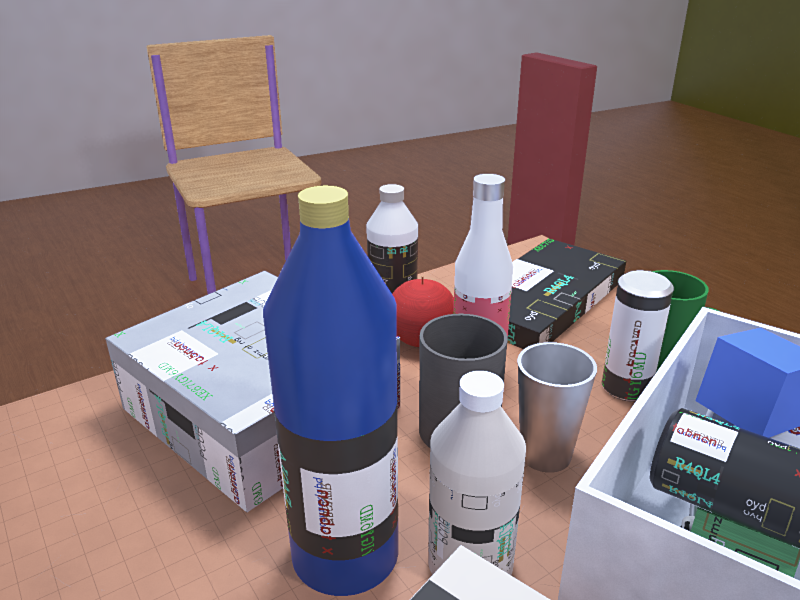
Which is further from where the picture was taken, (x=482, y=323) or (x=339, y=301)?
(x=482, y=323)

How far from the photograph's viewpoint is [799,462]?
1.574ft

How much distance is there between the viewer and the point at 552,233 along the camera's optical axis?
2692mm

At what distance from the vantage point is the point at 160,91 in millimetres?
2316

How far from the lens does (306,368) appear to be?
1.436 ft

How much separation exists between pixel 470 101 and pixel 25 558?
406.9cm

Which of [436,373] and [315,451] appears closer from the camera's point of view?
[315,451]

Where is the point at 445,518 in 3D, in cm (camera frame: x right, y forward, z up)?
(3.3, 51.1, -15.9)

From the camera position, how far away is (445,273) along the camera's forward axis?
1.01 meters

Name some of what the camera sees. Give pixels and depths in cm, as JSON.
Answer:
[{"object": "cube", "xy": [754, 382], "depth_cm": 56.5}]

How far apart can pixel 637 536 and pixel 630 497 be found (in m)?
0.17

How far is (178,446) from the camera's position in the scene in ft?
2.20

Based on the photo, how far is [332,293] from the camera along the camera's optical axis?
16.77 inches

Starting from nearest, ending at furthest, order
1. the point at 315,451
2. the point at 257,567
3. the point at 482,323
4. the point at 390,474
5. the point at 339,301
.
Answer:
the point at 339,301, the point at 315,451, the point at 390,474, the point at 257,567, the point at 482,323

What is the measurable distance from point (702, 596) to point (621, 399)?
1.033ft

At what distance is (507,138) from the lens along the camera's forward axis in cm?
425.1

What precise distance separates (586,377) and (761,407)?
14.3 cm

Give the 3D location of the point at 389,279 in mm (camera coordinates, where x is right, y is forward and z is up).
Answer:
(-13, 892, 26)
